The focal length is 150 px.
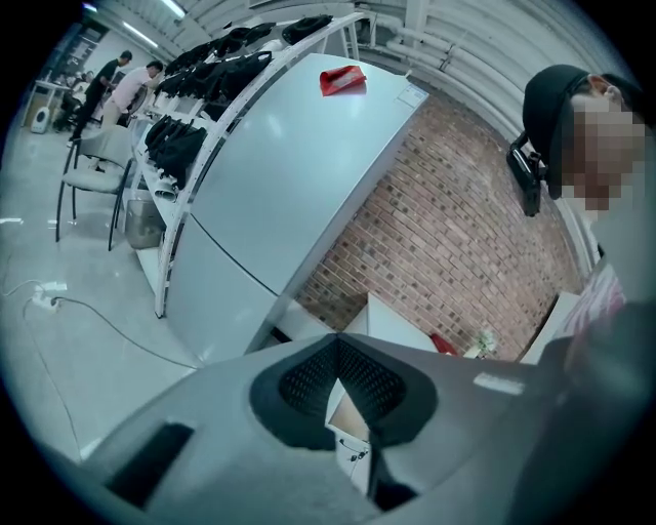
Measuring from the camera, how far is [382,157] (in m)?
0.427

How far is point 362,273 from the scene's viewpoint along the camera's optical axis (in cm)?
100.9

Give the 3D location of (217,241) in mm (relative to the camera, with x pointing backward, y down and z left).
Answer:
(-457, -66, 395)

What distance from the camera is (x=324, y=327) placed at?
1.075 meters

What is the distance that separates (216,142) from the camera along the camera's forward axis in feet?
1.350

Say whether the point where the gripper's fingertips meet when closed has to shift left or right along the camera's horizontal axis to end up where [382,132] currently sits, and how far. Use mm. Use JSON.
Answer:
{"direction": "right", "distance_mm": 132}

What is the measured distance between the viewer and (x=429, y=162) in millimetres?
859

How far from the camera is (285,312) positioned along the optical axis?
109.2 centimetres

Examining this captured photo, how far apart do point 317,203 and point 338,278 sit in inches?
27.46

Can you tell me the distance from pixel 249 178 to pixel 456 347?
5.295ft

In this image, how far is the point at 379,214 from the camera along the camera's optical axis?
0.957 meters

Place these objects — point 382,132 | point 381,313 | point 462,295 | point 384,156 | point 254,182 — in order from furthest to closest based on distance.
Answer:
point 462,295 → point 381,313 → point 384,156 → point 254,182 → point 382,132

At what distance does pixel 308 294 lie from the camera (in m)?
1.086

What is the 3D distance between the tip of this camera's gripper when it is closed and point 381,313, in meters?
0.755

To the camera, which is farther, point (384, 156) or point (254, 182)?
point (384, 156)

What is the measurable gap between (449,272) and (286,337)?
127.5 centimetres

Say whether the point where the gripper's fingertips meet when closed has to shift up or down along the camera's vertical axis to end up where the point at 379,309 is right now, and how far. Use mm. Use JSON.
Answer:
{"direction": "down", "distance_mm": 219}

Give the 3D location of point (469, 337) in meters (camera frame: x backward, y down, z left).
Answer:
(-0.897, 0.602, -1.064)

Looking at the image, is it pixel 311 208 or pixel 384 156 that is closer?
pixel 311 208

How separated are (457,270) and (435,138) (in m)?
0.960

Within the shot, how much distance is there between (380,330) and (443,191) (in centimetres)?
97.5

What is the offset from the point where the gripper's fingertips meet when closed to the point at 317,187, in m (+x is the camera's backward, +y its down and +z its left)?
(-0.286, -0.254, 0.051)

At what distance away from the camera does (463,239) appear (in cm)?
86.6

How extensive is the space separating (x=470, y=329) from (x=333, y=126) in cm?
149.2

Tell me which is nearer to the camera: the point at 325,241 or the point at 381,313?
the point at 325,241

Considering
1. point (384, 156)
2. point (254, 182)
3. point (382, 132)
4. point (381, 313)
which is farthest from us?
point (381, 313)

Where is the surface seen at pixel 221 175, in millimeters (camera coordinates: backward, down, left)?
(-435, -299, 391)
